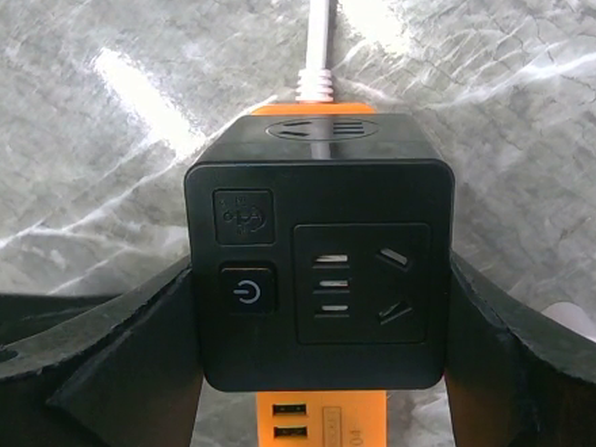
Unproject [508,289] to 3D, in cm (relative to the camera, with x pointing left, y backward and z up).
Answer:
(-8.6, -21.2, -2.7)

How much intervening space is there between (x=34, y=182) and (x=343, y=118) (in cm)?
14.8

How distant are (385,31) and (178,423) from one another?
0.497 ft

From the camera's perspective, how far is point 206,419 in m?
0.253

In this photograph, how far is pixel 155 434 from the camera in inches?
4.15

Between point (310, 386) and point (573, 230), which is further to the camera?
point (573, 230)

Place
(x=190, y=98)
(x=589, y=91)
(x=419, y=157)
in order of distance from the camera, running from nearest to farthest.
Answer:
(x=419, y=157), (x=589, y=91), (x=190, y=98)

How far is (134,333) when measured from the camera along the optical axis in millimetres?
95

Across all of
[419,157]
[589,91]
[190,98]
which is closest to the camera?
[419,157]

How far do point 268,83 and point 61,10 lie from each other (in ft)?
0.296

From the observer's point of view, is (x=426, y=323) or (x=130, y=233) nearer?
(x=426, y=323)

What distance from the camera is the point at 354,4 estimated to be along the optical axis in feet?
0.646

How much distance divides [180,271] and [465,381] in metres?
0.067

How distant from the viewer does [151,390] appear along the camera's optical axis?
0.338 feet

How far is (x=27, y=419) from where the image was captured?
0.216ft

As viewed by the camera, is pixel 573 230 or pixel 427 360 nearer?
pixel 427 360

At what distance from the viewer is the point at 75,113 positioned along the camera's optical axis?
8.99 inches

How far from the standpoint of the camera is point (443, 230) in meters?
0.117

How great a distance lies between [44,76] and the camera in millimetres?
227

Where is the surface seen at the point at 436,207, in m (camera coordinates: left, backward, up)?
(-0.031, -0.116, 0.003)

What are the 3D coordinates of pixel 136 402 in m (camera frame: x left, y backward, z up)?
(0.028, -0.097, -0.031)

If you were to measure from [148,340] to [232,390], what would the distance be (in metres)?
0.039

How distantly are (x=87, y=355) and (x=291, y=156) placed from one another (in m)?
0.059
